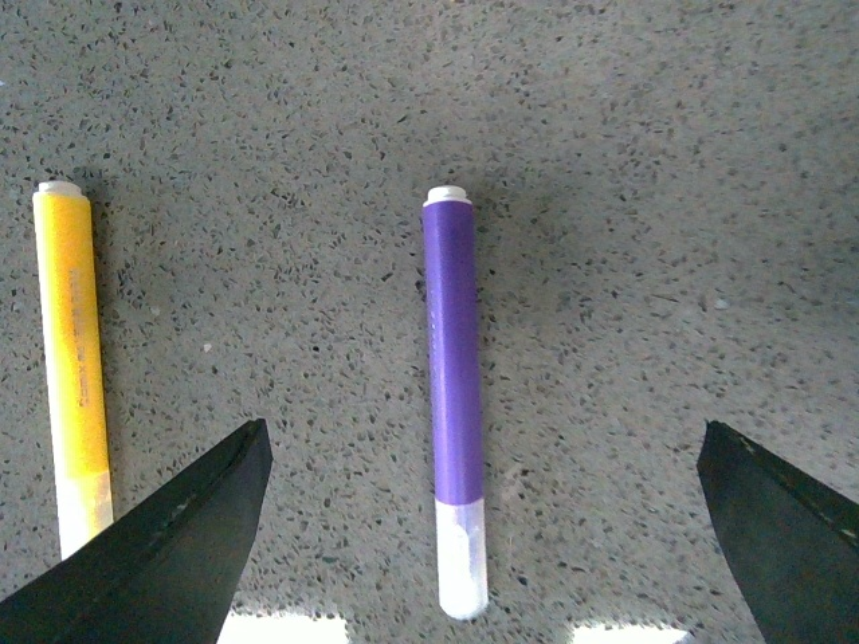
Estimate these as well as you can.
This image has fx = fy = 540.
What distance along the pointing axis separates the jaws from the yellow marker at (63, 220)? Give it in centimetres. I'd say 8.7 centimetres.
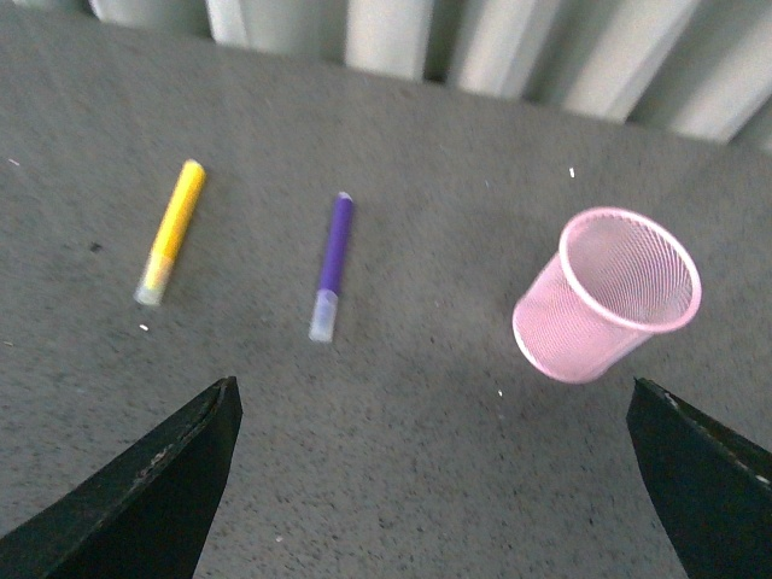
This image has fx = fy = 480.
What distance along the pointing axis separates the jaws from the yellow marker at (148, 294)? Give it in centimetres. I'd say 21.4 centimetres.
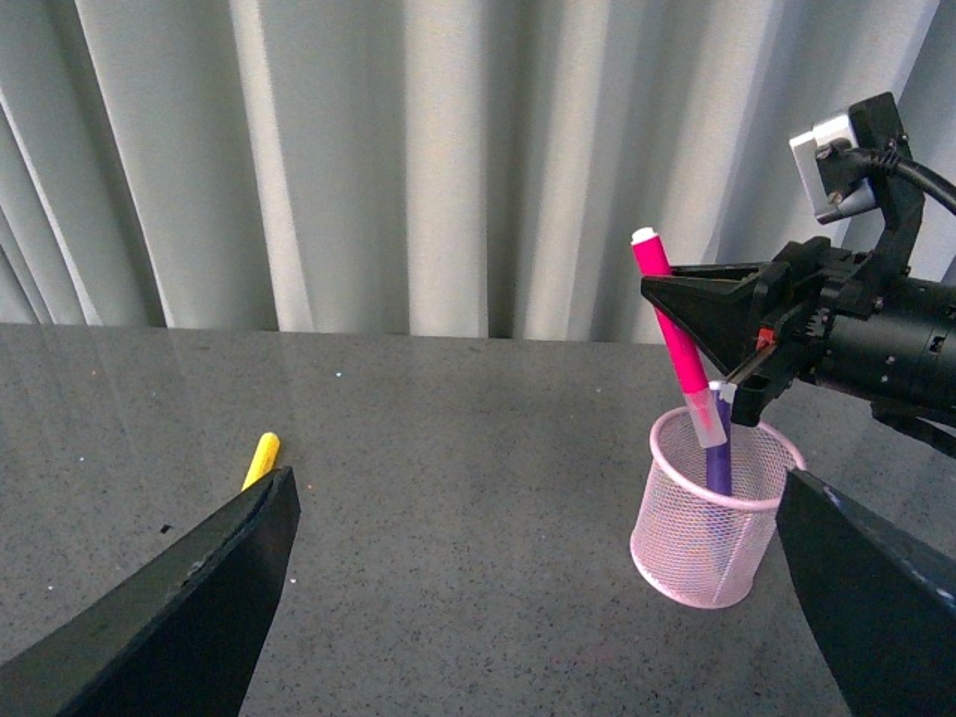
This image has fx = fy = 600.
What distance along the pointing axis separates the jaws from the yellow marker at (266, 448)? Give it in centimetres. I'd say 29.4 centimetres.
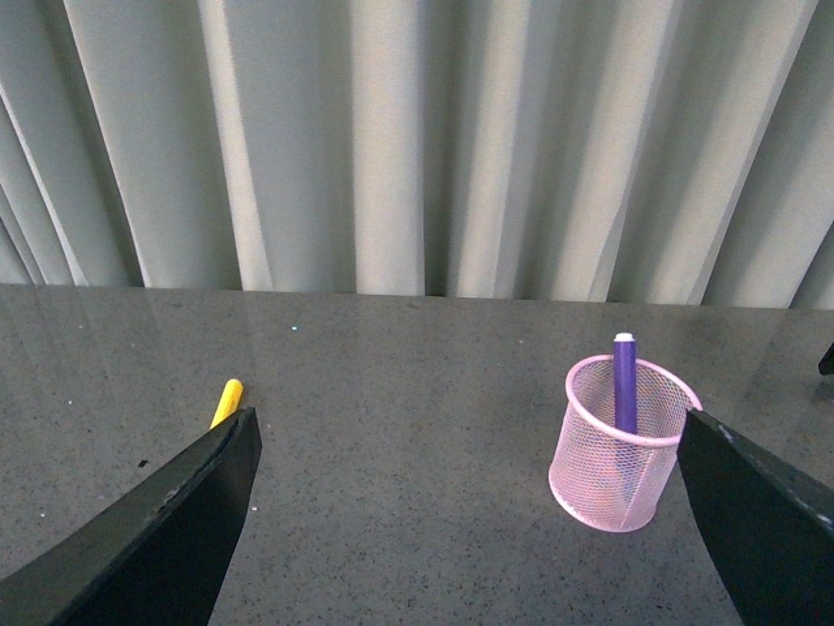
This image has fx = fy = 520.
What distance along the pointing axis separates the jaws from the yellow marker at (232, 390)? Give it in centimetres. I'd say 29.7 centimetres.
